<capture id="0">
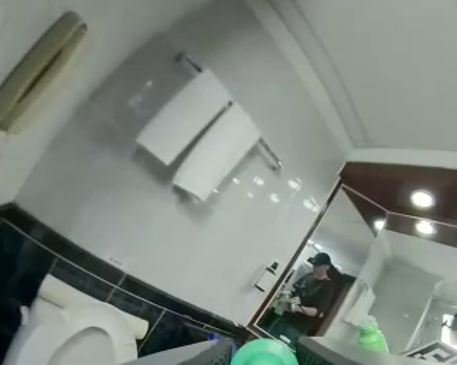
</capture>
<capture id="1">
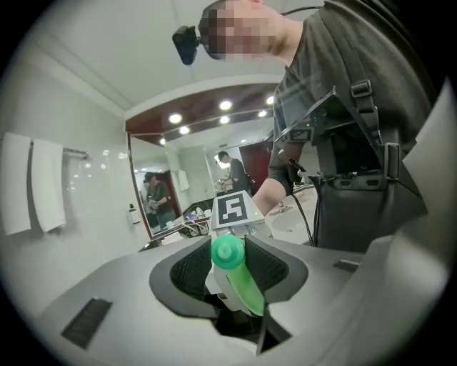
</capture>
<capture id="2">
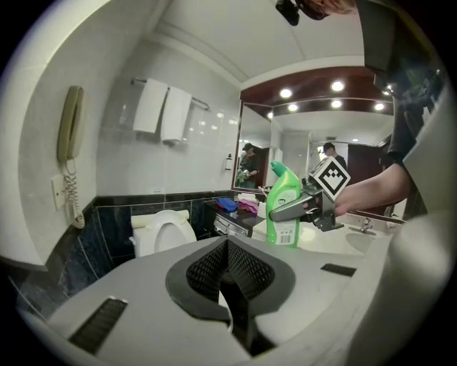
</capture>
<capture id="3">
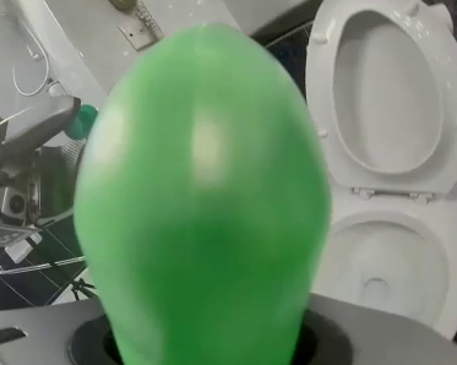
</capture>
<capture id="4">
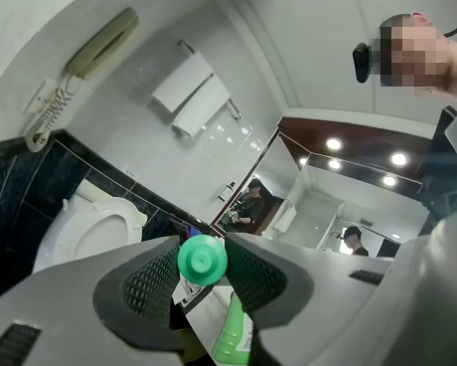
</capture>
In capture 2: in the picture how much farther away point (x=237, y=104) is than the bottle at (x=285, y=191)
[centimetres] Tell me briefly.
Around 86.9 cm, I think.

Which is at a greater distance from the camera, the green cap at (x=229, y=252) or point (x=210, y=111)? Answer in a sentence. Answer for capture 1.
Point (x=210, y=111) is the more distant one.

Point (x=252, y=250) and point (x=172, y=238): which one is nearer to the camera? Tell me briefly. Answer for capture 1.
Should be point (x=252, y=250).

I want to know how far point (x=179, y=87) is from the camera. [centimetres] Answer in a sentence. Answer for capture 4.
That's 61.7 cm.

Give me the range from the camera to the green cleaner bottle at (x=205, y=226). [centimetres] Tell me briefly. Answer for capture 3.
4.8 cm from the camera.

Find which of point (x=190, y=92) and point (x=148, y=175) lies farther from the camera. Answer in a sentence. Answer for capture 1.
My answer is point (x=148, y=175).

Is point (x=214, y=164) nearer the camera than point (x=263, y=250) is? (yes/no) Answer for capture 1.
No

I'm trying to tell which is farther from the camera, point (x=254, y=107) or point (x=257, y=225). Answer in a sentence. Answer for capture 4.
Point (x=257, y=225) is farther.

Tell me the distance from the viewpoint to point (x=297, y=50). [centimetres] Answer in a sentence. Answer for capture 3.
It's about 56.1 cm away.

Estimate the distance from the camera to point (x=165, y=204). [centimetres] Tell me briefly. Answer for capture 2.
Looks like 74.1 cm.

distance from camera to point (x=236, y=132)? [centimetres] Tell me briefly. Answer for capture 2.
115.0 cm.

